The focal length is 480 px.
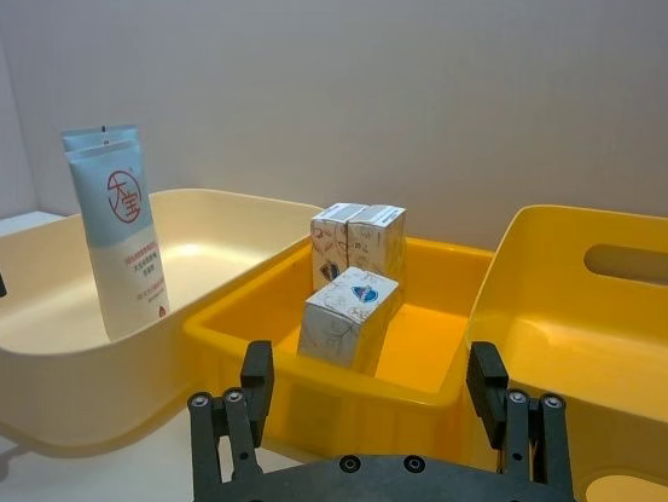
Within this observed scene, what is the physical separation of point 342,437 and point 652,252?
31.6cm

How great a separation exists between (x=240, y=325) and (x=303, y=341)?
0.314 ft

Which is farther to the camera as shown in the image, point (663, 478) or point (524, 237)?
point (524, 237)

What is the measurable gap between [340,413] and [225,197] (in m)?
0.384

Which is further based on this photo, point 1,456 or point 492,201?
point 492,201

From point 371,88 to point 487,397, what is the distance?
0.383 meters

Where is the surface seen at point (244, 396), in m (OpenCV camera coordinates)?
(-0.028, 0.046, 0.151)

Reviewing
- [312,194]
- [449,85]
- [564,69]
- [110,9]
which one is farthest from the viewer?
[110,9]

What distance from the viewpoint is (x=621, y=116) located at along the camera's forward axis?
0.384m

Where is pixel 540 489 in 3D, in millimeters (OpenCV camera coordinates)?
(49, 56, 109)

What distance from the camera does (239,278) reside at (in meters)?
0.361

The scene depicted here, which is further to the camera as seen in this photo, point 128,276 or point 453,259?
point 453,259

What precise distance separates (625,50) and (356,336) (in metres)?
0.317

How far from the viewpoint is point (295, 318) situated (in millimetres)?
433

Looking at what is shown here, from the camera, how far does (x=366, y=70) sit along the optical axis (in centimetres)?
46.9

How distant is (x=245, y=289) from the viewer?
1.179 feet

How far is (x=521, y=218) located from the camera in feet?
1.339

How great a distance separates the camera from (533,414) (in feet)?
0.472

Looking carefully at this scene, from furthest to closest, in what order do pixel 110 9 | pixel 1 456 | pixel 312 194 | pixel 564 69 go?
1. pixel 110 9
2. pixel 312 194
3. pixel 564 69
4. pixel 1 456

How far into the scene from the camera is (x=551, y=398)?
14.5 centimetres

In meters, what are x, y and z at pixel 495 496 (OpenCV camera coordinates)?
(0.038, 0.057, 0.107)

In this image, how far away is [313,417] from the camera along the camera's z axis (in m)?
0.282

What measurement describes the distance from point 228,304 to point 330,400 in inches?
4.39
